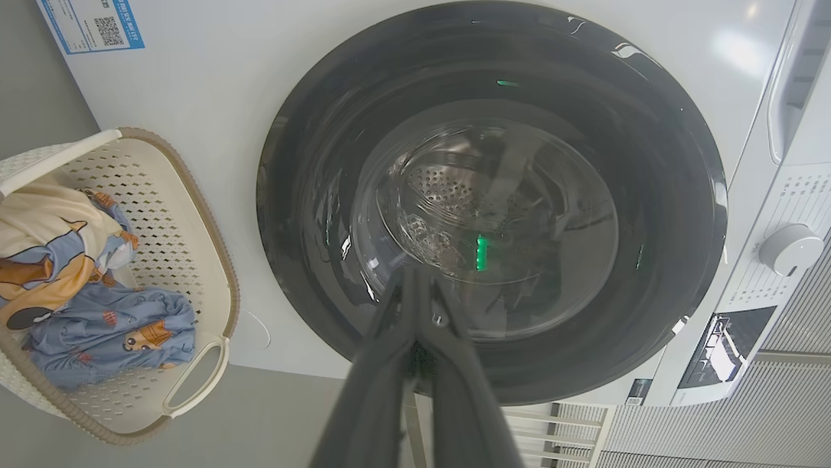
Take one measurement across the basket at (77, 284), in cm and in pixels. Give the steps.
Physical span ≈ 27.0 cm
Endpoints: (9, 158), (156, 431)
Span in the image = √((156 - 9)² + (431 - 158)²) = 310 px
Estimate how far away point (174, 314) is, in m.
0.42
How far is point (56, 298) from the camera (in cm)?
33.7
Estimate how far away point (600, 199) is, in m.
0.38
